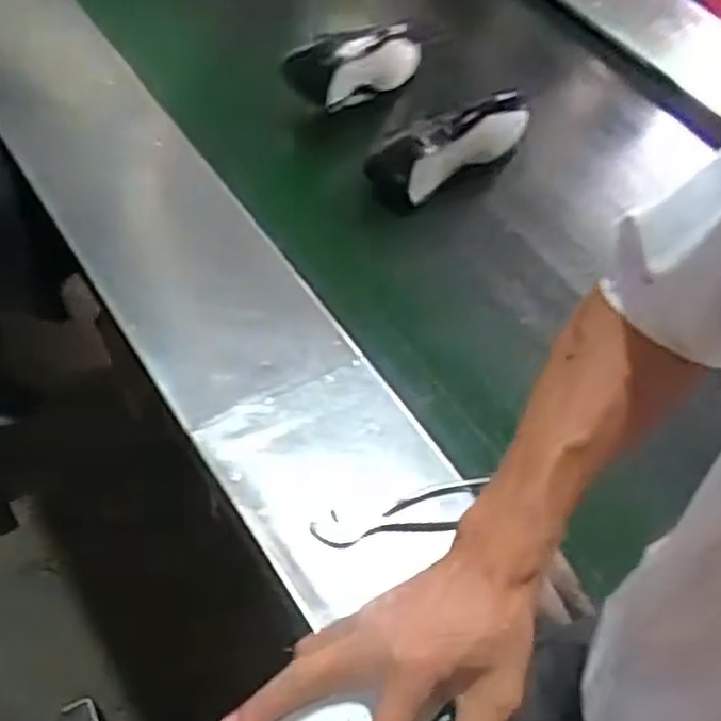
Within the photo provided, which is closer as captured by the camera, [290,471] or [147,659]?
[290,471]

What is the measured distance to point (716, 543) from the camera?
0.35m

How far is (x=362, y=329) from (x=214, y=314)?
174 mm

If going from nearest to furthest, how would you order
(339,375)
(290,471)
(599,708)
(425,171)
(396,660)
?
(396,660), (599,708), (290,471), (339,375), (425,171)

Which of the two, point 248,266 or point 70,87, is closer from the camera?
point 248,266

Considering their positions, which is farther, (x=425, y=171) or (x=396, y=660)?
(x=425, y=171)

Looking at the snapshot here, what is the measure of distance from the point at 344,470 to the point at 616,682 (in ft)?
1.39

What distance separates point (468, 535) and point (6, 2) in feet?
4.40

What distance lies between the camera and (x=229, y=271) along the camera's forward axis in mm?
942

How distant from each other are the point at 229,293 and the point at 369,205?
27.5 cm

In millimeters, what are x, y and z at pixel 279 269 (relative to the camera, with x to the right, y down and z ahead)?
(-100, -105, 955)

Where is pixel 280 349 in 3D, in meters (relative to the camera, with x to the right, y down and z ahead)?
(-0.093, -0.010, 0.892)

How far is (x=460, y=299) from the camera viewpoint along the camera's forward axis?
1.00 meters

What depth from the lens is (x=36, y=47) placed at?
1447 mm

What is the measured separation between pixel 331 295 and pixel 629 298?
0.52m

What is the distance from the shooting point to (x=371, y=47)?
3.962ft

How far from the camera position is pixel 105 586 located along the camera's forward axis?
1.39 metres

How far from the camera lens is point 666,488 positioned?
82.8cm

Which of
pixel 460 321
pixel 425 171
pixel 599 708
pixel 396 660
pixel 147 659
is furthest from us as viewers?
pixel 147 659

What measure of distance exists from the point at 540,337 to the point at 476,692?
635 mm

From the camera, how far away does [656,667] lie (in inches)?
15.32

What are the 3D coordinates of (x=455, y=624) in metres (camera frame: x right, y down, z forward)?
(0.051, 0.141, 0.402)

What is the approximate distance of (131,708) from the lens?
4.034 feet
